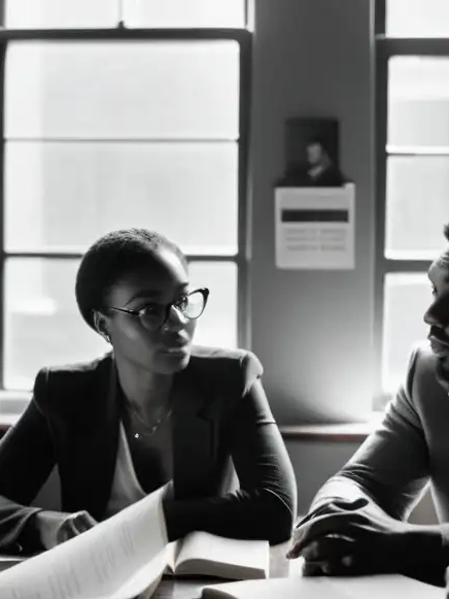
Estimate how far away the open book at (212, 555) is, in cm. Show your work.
Endpoints: (168, 553), (269, 558)
Actual size ≈ 16.4 cm
Size in the image = √((269 - 168)² + (558 - 553)²) = 101 px
Focal length ≈ 1100 px
Depth = focal length × actual size / size in the image = 1100 × 16.4 / 101 = 178.6 cm
